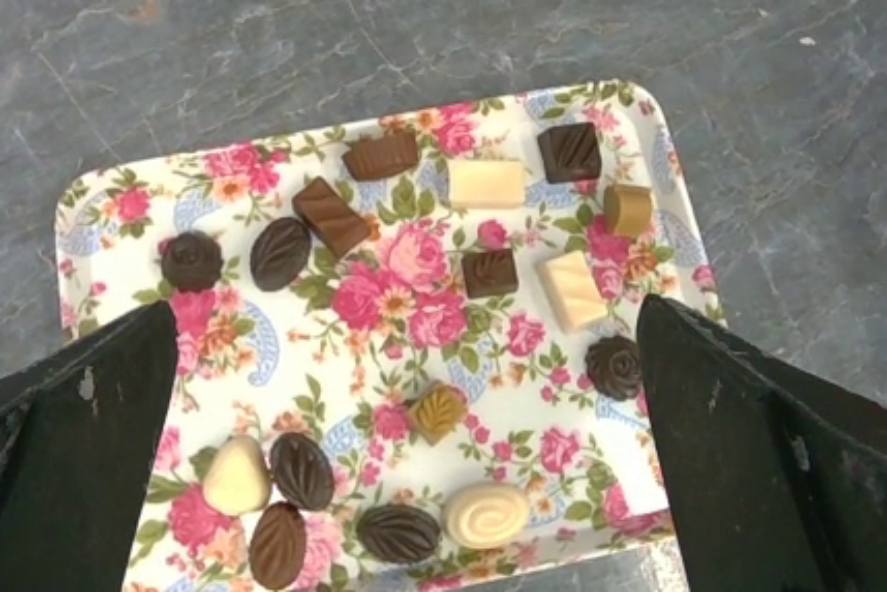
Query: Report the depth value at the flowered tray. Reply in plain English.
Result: 37.4 centimetres.
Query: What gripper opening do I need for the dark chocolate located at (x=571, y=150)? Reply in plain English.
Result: Just about 2.7 centimetres.
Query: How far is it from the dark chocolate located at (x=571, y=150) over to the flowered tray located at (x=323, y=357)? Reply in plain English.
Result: They're about 15.3 centimetres apart.
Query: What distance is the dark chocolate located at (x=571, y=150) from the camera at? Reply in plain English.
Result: I'd estimate 39.2 centimetres.
